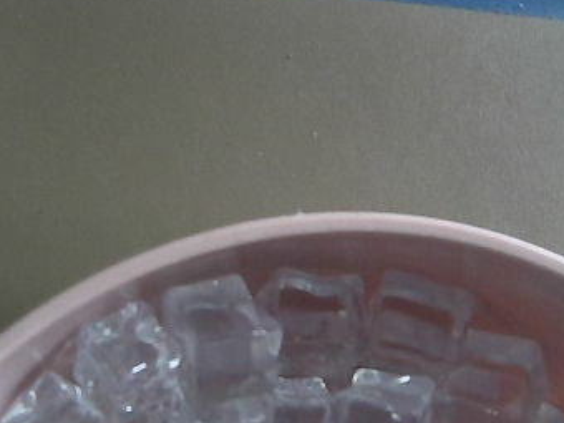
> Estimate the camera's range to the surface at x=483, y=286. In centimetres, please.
about 17.7 cm
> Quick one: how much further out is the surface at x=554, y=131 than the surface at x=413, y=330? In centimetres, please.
about 5.5 cm
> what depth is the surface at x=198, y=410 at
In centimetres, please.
about 18.4 cm
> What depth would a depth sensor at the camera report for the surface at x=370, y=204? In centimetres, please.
about 24.2 cm
